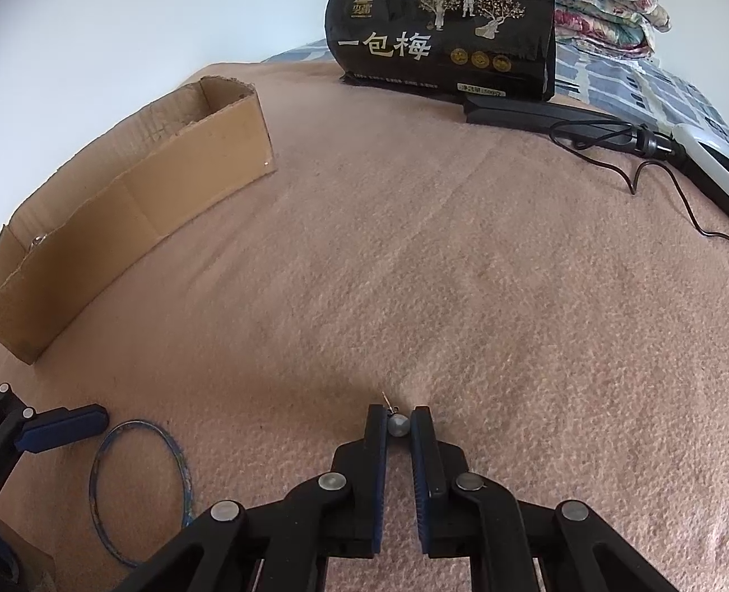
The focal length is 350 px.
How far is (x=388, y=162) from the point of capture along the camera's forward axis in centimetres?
22.5

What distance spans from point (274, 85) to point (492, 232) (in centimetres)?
36.2

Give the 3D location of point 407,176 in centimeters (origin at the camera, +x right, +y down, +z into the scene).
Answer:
(2.6, -7.8, 21.3)

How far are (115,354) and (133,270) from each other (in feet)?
0.21

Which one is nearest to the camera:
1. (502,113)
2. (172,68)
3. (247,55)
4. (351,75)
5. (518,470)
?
(518,470)

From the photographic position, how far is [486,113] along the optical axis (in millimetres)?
242

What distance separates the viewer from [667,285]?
5.55 inches

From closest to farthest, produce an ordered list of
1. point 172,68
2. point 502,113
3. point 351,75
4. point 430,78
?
point 502,113
point 430,78
point 351,75
point 172,68

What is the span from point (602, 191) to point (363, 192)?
167 millimetres

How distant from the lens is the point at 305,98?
329mm

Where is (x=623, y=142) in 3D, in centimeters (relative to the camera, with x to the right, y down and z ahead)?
(22.3, -14.3, 22.0)

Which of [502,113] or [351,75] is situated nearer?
[502,113]

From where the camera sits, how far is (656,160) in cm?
22.1

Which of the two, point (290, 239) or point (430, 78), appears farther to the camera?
point (430, 78)

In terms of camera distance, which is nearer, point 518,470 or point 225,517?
point 225,517

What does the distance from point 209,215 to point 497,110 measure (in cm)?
23.4

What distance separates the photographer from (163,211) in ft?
0.63

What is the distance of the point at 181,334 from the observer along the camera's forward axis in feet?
0.52

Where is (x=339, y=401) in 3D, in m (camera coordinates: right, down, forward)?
(-0.010, 0.040, 0.128)

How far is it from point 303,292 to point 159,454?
0.337 feet

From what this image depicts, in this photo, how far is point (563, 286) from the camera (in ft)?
0.49

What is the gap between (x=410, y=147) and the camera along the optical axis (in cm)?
23.7

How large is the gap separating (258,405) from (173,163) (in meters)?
0.15
